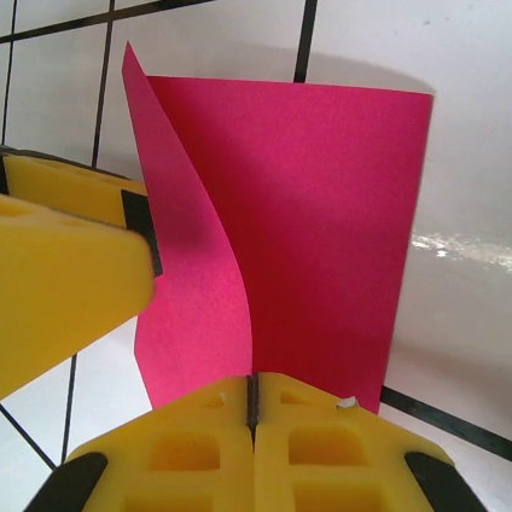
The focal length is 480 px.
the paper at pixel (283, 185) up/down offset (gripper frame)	27 mm up.
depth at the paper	122 mm.
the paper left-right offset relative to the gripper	8 mm right.
